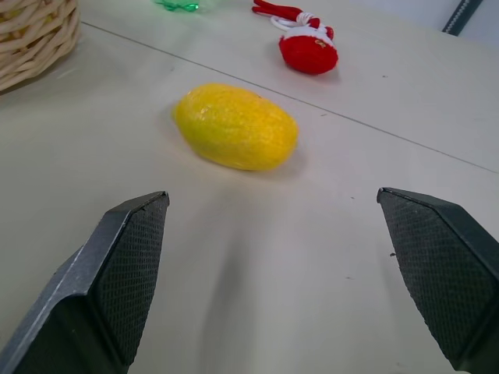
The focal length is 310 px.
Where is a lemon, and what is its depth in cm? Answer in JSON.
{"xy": [235, 128], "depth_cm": 17.7}
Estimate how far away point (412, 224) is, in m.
0.082
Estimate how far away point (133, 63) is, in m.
0.262
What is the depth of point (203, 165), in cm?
19.8
